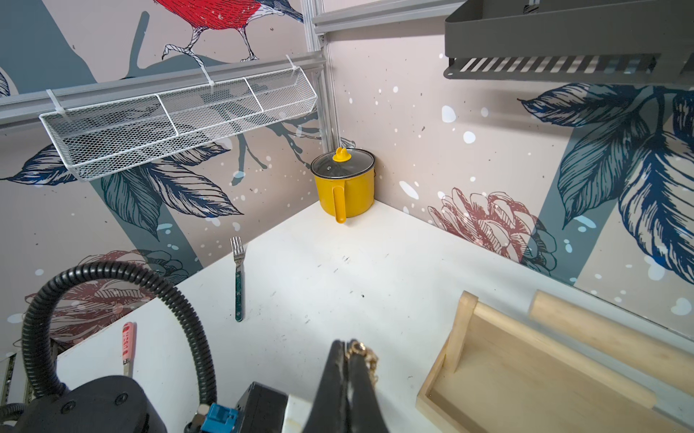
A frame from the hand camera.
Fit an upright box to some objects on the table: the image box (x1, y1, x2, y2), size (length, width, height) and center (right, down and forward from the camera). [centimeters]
- fork with green handle: [231, 236, 245, 322], [20.9, 2.3, 1.9], [-23.5, 11.6, 52.4] cm

